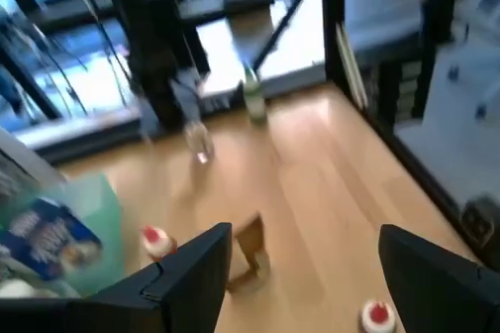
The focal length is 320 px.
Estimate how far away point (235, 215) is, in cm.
49.5
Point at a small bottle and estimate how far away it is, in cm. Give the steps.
Position in the image: (253, 93)
Edges: (245, 64), (260, 123)
Size in the image = sqrt((260 - 245)**2 + (123 - 64)**2) = 61 px
True size ~ 11.3 cm
Distance from the camera = focal length * true size / size in the image = 320 * 11.3 / 61 = 59.3 cm
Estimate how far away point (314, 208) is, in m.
0.479
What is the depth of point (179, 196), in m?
0.541
